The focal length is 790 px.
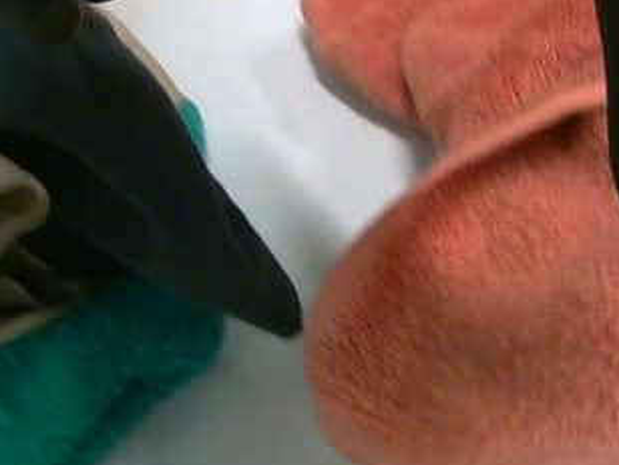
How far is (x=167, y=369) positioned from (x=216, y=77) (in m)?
0.17

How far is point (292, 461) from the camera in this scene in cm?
21.6

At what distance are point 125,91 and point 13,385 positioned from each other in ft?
0.27

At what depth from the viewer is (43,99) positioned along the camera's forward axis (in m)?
0.18

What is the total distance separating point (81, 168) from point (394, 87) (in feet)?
0.48

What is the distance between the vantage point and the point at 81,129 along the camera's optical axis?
179mm

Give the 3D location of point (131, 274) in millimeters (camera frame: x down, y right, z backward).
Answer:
(12, -51, -228)

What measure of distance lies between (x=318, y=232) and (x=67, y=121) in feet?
0.38

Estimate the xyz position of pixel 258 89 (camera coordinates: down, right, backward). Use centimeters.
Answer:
(-6.3, -2.2, -34.2)

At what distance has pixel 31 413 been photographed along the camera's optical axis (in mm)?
208

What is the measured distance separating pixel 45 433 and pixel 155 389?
0.04 meters

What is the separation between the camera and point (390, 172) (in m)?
0.28

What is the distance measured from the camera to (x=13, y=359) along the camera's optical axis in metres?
0.21

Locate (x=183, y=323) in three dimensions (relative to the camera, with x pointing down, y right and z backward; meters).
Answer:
(0.026, -0.036, -0.232)

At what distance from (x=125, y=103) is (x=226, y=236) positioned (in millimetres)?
42

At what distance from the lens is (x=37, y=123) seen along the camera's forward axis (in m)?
0.18

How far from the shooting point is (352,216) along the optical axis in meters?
0.28

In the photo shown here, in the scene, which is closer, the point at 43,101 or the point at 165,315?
the point at 43,101

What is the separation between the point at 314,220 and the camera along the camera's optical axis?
28.1 cm
